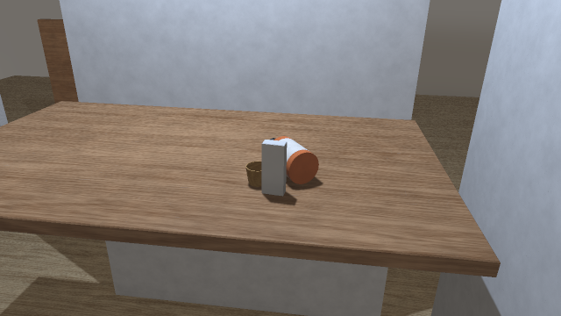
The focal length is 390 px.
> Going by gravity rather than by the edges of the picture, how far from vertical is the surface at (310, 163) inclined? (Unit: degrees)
0
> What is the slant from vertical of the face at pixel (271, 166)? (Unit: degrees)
0
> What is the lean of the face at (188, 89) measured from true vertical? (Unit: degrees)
0
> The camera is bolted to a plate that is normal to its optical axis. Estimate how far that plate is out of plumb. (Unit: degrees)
24
